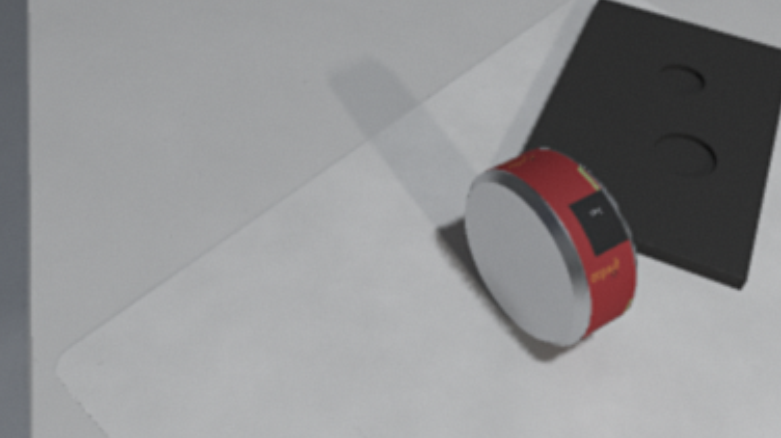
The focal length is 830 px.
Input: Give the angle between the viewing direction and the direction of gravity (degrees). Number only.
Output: 39
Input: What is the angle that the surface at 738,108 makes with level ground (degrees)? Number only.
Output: 0
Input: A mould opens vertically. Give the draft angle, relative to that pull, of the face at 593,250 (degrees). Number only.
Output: 50
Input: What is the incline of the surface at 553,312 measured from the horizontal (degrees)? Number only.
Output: 90
